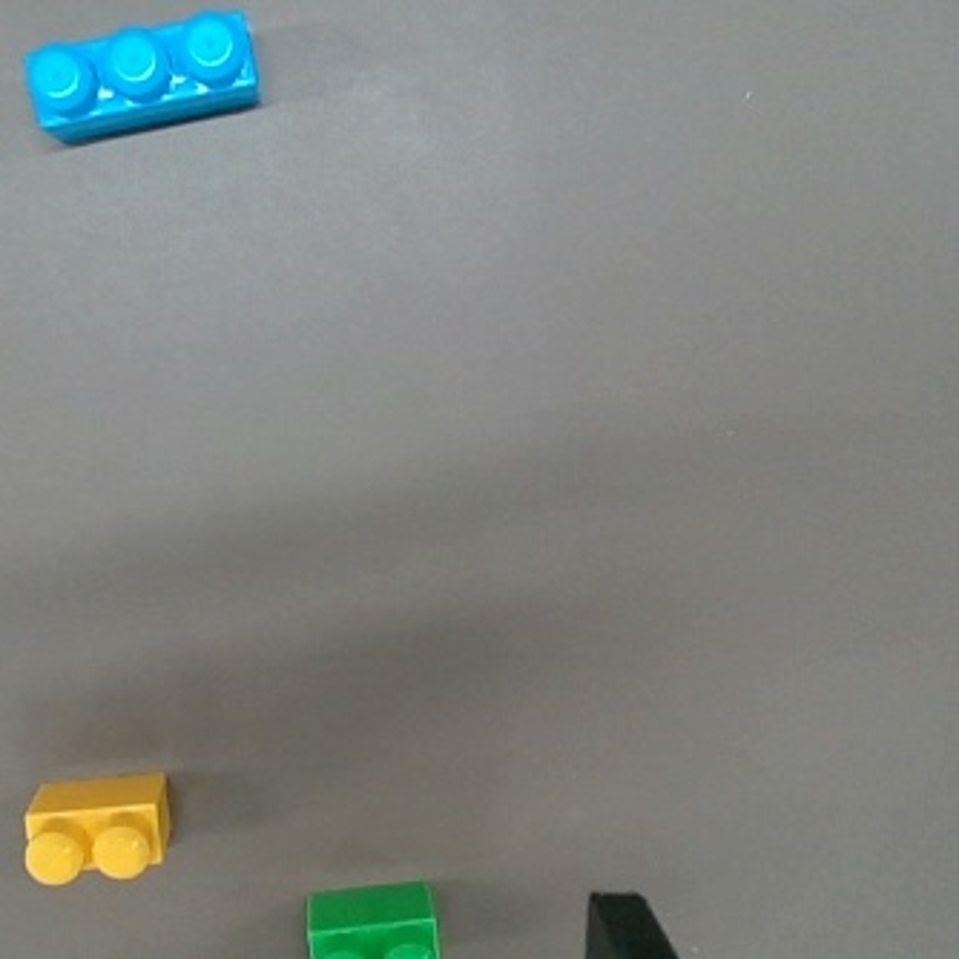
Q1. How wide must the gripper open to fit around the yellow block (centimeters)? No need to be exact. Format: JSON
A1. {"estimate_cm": 7}

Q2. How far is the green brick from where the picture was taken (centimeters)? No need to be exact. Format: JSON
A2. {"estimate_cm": 54}

